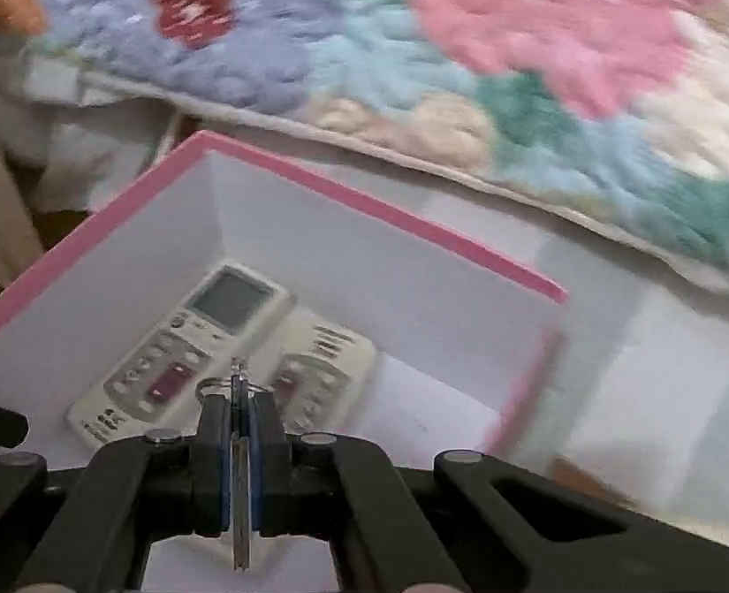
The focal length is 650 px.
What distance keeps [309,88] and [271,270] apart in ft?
0.356

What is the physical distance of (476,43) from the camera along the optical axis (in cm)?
30.1

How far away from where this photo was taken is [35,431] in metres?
0.309

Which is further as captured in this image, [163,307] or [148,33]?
[163,307]

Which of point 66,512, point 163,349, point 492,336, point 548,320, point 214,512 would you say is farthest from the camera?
point 163,349

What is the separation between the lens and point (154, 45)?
328 millimetres

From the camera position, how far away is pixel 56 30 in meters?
0.324

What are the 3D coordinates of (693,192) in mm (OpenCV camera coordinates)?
(146, -42, 263)

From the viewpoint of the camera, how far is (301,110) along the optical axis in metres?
0.345

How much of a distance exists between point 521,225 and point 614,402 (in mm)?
110

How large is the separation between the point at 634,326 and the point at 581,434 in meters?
0.065

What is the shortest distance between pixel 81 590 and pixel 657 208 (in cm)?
28.4

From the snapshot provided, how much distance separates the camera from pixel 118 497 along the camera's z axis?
7.6 cm

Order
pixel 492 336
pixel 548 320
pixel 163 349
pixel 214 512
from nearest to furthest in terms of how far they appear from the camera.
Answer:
pixel 214 512 → pixel 548 320 → pixel 492 336 → pixel 163 349

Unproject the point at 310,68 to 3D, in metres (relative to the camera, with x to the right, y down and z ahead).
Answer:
(-0.026, -0.119, 0.332)

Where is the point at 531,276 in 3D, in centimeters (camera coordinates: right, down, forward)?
(7.0, -0.8, 27.0)

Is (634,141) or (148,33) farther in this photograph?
(148,33)

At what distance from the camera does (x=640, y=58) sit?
260mm

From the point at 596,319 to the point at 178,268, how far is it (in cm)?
23.5

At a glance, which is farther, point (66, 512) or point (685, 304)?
point (685, 304)

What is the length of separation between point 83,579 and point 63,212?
448 mm

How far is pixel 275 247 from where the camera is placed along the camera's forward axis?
365mm

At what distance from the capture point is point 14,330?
27.0 cm
